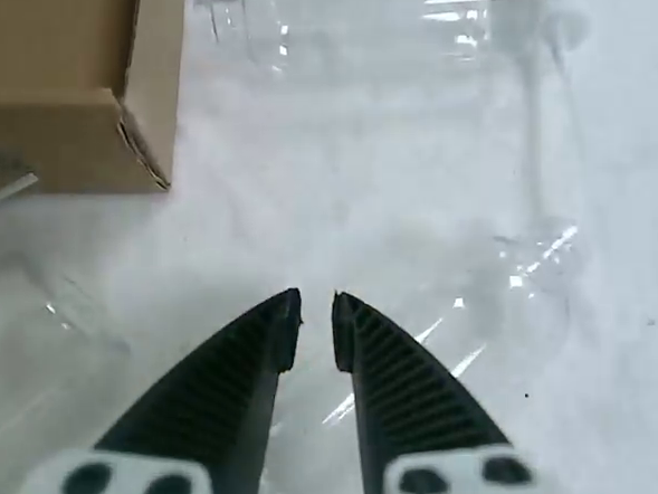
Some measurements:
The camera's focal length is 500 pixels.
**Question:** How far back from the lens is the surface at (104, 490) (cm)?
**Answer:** 7.2cm

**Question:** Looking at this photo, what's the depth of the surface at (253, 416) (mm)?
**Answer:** 100mm

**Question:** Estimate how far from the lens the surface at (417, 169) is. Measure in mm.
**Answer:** 214mm

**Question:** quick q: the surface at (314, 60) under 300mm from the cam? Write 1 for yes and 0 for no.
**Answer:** 1

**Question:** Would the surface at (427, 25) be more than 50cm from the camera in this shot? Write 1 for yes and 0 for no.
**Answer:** 0

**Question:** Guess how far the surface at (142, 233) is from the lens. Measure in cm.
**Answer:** 19.8cm

